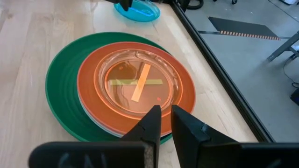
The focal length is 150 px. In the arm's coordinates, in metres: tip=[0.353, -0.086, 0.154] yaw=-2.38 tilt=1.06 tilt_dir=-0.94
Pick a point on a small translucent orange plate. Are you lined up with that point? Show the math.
Small translucent orange plate: pixel (138, 86)
Going straight down, the gripper lands at: (132, 162)
Gap right in the picture ≈ -0.005 m (as if seen from straight overhead; perspective puts the point's pixel right of the landing spot)
Gap up in the picture ≈ 0.119 m
Picture right, in the arm's axes = (cos(yaw), sin(yaw)) = (cos(-2.38), sin(-2.38)) = (-0.724, -0.690)
Picture up, in the arm's axes = (-sin(yaw), cos(yaw)) = (0.690, -0.724)
Move = gap right × picture right + gap up × picture up = -0.005 × (-0.724, -0.690) + 0.119 × (0.690, -0.724) = (0.086, -0.083) m
Goal = tip + move = (0.353, -0.086) + (0.086, -0.083) = (0.439, -0.169) m
Distance to move = √(0.086² + (-0.083)²) = 0.120 m
Lined up (within 0.02 m)? 0.120 ≥ 0.02, so no
